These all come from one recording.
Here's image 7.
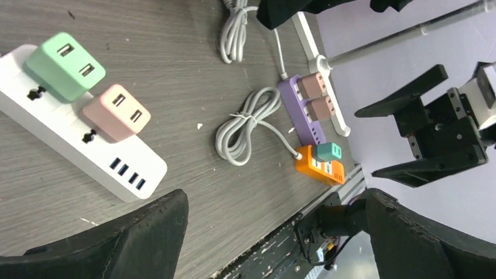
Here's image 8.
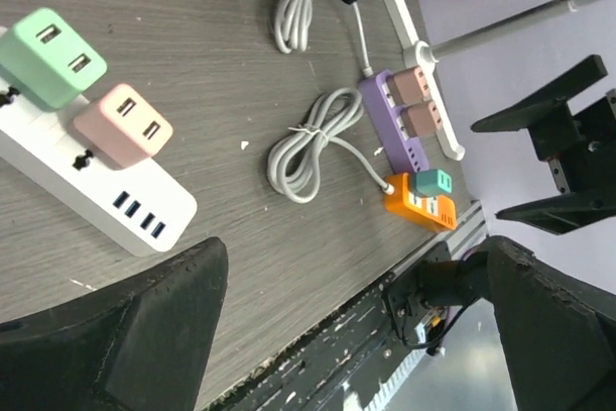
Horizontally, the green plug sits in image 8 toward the left.
